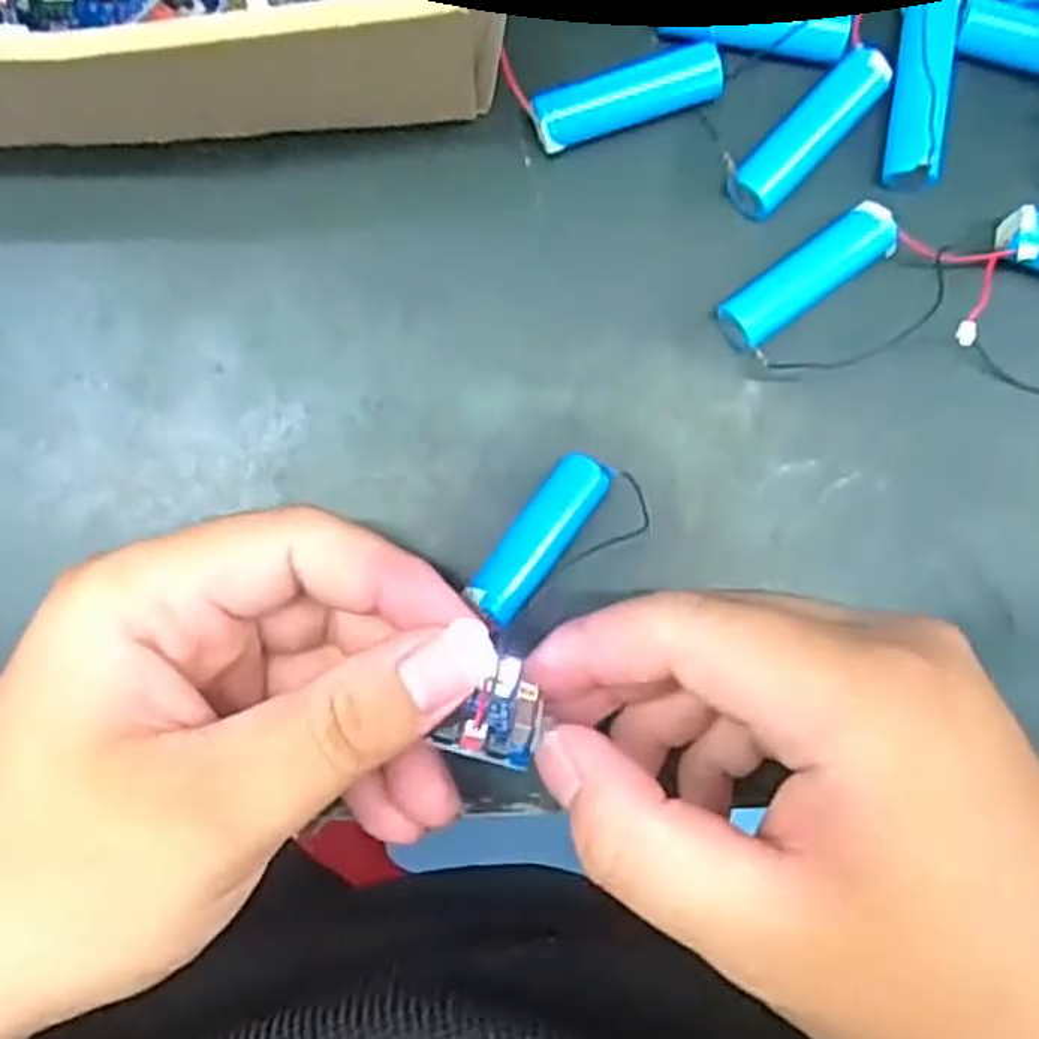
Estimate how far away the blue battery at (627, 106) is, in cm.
26.0
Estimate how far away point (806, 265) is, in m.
0.257
